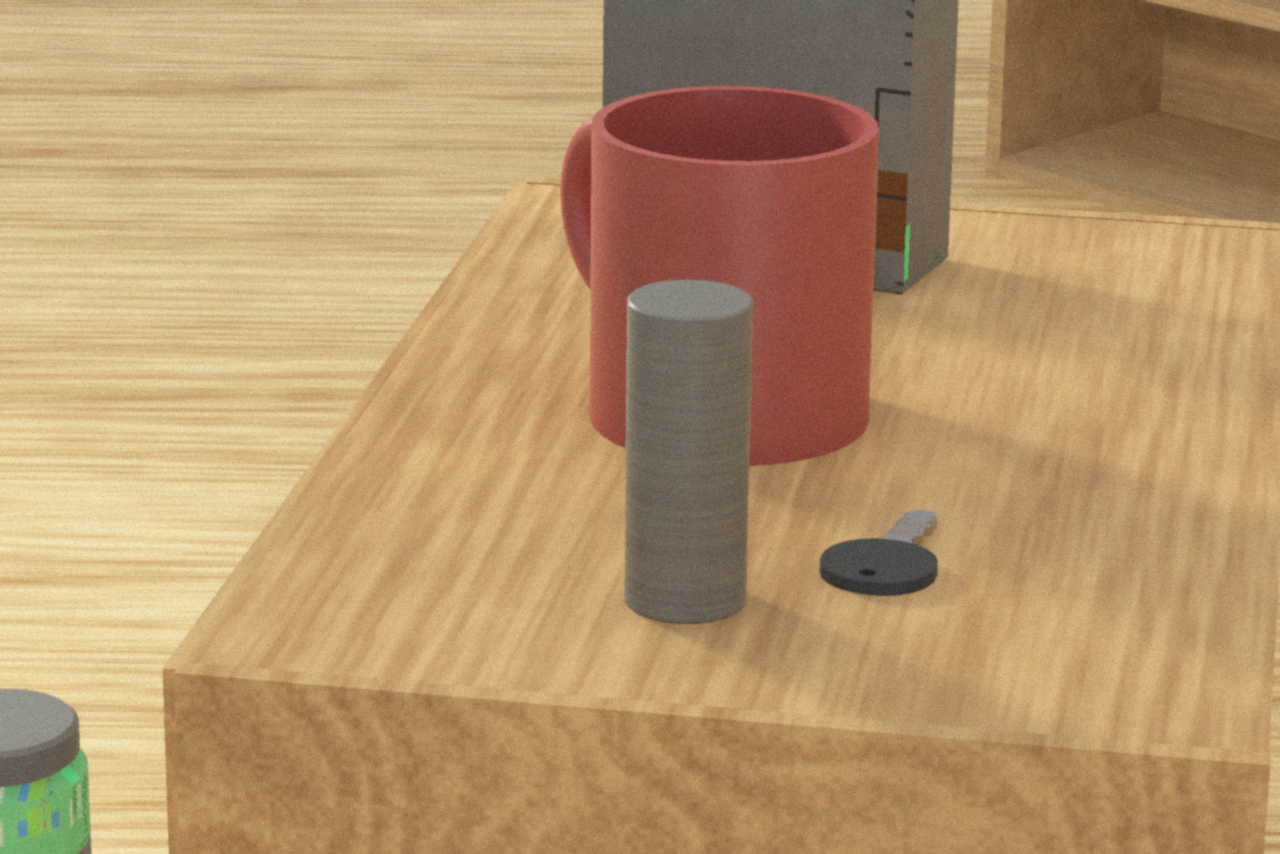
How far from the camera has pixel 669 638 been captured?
0.847 meters

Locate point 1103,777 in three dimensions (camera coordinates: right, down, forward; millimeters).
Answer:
(95, 72, 796)

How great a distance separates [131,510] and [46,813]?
1.782 ft

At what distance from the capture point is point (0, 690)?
4.988 ft

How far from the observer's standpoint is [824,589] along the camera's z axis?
0.874m

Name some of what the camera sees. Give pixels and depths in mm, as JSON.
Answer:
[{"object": "key", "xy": [884, 559], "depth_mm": 883}, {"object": "mug", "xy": [738, 240], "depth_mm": 927}]

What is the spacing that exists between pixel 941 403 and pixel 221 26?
2.019 metres

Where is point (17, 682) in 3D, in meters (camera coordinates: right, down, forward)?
(-0.289, 0.119, 1.807)

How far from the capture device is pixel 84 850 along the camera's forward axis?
150.5 centimetres

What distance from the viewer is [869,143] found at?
940 millimetres

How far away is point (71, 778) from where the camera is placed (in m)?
1.489

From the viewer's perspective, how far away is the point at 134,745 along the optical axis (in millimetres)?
1744

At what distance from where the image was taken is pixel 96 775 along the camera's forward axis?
5.623 ft

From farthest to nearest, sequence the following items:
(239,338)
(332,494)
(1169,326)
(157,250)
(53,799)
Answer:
(157,250)
(239,338)
(53,799)
(1169,326)
(332,494)

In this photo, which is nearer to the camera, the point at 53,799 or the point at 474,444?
the point at 474,444

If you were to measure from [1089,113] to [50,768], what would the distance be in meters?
1.335

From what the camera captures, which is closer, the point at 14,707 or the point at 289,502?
the point at 289,502

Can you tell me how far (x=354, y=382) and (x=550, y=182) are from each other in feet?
3.418
